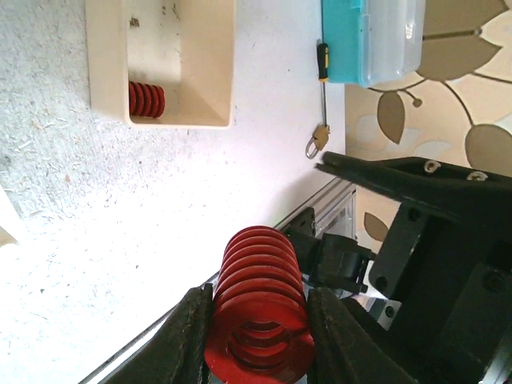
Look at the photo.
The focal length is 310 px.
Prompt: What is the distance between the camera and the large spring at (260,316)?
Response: 3.1 in.

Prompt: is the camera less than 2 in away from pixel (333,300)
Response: No.

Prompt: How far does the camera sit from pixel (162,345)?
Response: 2.4 in.

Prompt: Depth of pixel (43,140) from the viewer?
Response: 9.6 in.

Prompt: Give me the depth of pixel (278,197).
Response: 20.4 in.

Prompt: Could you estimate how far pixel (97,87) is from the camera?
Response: 9.8 in.

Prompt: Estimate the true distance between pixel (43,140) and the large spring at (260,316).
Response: 9.8 in.

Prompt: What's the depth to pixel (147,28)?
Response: 11.5 in.

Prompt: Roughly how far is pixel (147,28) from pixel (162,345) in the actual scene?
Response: 12.1 in.

